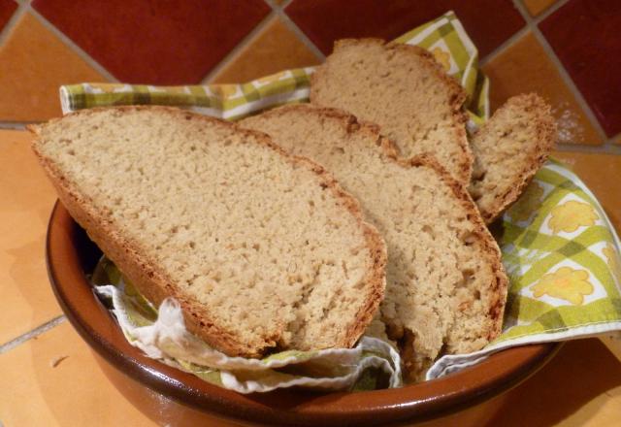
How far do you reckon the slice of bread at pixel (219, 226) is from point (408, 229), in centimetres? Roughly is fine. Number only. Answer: 8
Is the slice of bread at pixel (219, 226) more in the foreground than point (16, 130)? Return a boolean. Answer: true
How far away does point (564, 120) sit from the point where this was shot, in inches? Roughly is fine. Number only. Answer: 19
